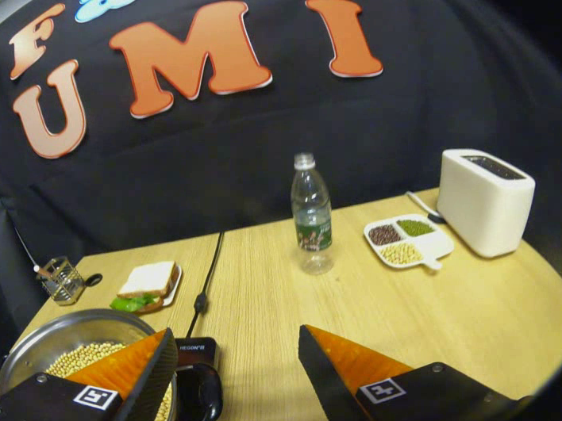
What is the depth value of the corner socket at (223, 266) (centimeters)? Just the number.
not in the image
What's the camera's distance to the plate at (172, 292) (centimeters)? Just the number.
42.1
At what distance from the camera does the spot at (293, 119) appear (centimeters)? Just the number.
58.9
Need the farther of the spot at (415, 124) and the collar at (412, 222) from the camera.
can't see any collar
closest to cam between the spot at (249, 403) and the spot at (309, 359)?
spot at (309, 359)
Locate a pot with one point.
(72, 331)
